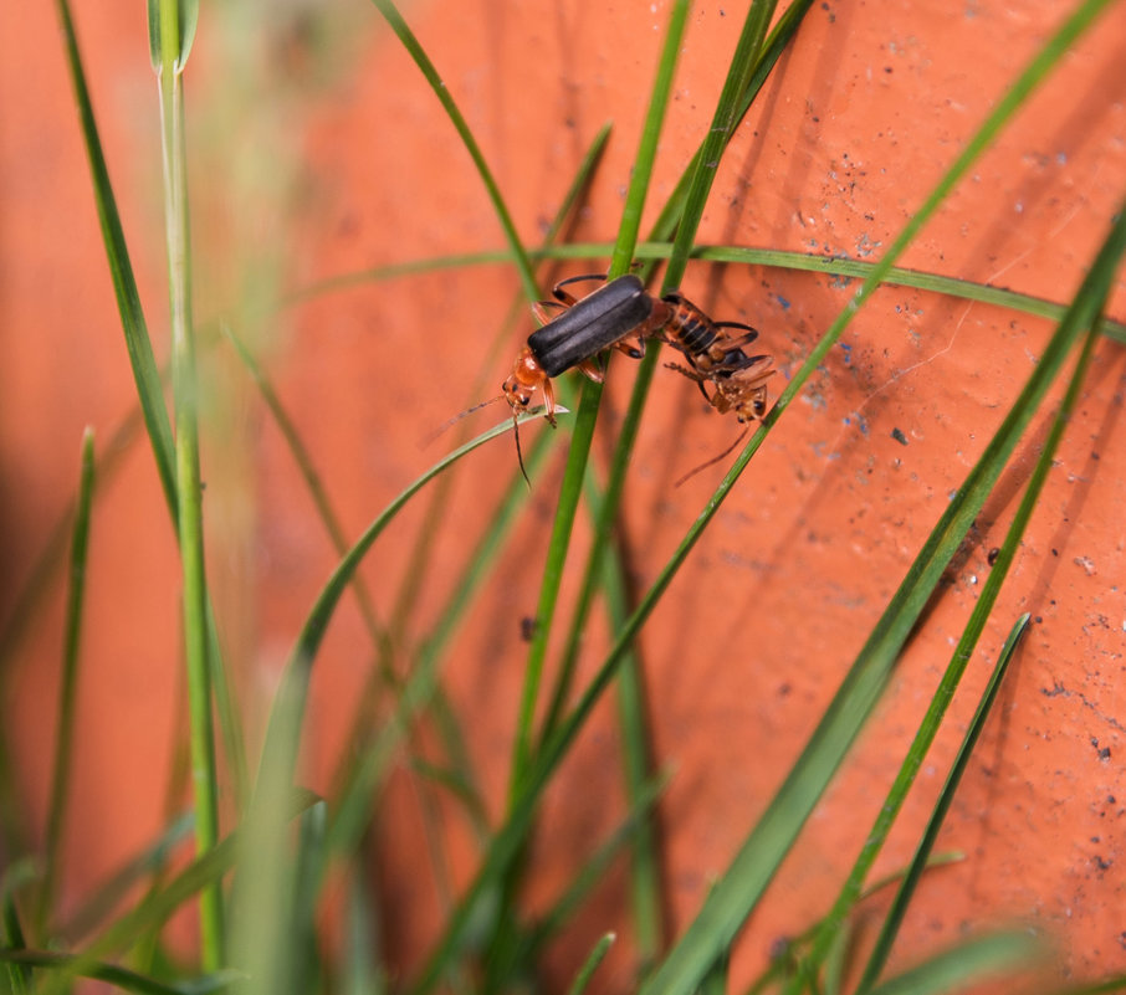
the striped insect at (717,365) distance from lens: 9 centimetres
the green grass blade at (728,255) distance from lens: 8 centimetres
the blade of grass at (462,586) distance from lens: 11 centimetres
